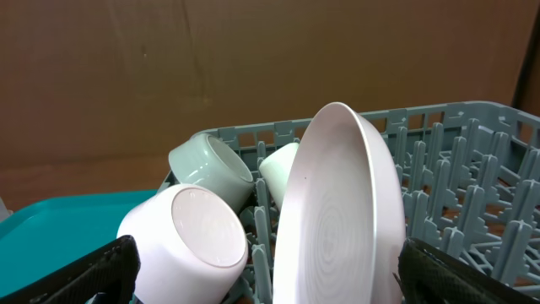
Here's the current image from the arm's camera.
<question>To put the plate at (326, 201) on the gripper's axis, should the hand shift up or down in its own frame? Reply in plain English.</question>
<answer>In the end effector's frame, the vertical direction toward the plate at (326, 201) is down.</answer>
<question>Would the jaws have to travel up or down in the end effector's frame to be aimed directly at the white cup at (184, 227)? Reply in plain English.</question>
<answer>In the gripper's own frame, the vertical direction toward the white cup at (184, 227) is down.</answer>
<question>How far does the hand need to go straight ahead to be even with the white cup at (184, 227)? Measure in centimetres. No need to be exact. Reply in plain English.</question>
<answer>In the gripper's forward direction, the gap from the tips to the white cup at (184, 227) measures 10 centimetres.</answer>
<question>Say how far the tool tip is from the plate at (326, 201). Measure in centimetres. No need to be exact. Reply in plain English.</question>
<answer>The straight-line distance between the gripper tips and the plate at (326, 201) is 14 centimetres.</answer>
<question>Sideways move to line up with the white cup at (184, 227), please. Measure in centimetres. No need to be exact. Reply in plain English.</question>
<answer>The left/right gap between the gripper fingers and the white cup at (184, 227) measures 7 centimetres to the left.</answer>
